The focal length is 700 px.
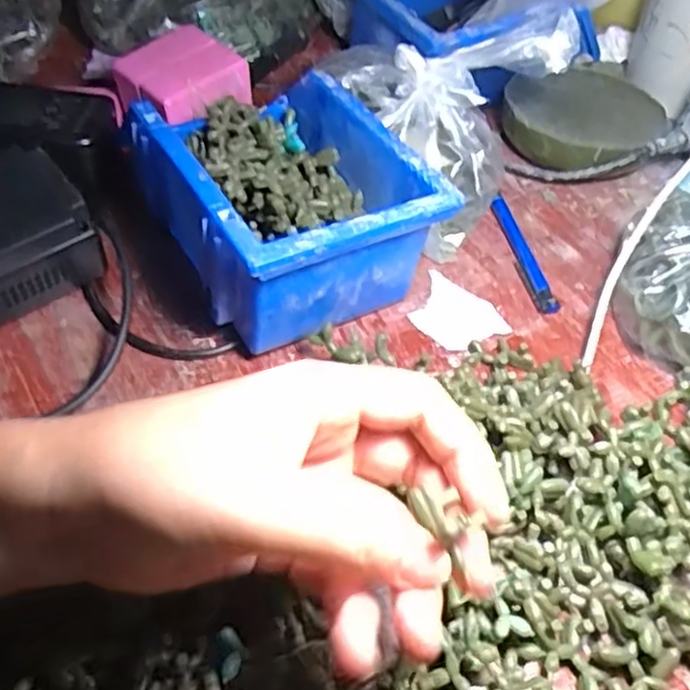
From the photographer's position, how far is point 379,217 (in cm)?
32.6

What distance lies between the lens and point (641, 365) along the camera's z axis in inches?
15.42

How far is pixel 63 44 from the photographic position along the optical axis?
0.541 metres

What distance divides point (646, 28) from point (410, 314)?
0.324m

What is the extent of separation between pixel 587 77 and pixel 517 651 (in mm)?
412

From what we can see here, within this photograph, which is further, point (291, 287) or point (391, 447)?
point (291, 287)

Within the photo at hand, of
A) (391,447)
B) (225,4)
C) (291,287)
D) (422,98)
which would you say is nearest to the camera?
(391,447)

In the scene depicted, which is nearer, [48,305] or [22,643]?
[22,643]

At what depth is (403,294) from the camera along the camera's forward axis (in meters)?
0.404

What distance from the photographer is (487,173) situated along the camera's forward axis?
441mm

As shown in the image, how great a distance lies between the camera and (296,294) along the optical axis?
342 millimetres

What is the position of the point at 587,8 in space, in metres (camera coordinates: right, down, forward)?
(0.179, -0.249, 0.506)

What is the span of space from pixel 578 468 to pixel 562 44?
0.762 ft

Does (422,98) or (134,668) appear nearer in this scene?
(134,668)

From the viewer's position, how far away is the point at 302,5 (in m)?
0.570

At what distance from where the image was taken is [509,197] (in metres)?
0.477

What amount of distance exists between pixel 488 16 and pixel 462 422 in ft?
1.081

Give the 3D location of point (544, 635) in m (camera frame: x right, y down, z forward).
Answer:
(0.076, 0.110, 0.285)

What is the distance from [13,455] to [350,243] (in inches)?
6.76

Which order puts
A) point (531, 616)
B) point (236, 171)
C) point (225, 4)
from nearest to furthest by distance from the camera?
point (531, 616)
point (236, 171)
point (225, 4)

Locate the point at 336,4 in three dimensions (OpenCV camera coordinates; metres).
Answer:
(-0.007, -0.280, 0.555)

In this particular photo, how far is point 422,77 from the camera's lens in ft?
1.391

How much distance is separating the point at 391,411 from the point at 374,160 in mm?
199
